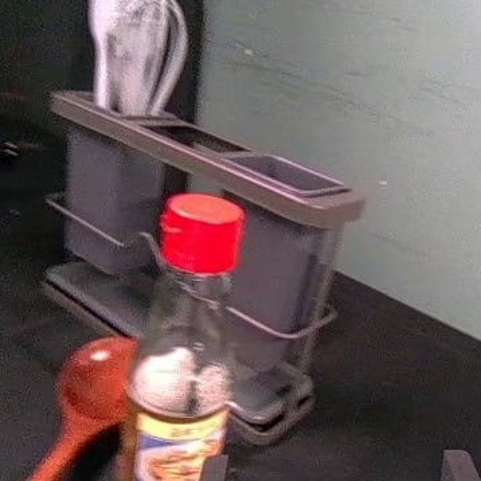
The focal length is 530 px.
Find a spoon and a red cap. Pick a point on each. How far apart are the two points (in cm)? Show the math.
Spoon: pixel (90, 384), depth ≈ 32.9 cm
Red cap: pixel (200, 226), depth ≈ 19.1 cm
Difference across the image ≈ 12.8 cm
Depth difference = 32.9 - 19.1 = 13.8 cm
Distance = sqrt(difference across the image^2 + depth difference^2) = sqrt(12.8^2 + 13.8^2) = 18.8 cm
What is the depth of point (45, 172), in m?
0.688
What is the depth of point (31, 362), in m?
0.358
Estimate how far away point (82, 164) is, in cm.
38.4
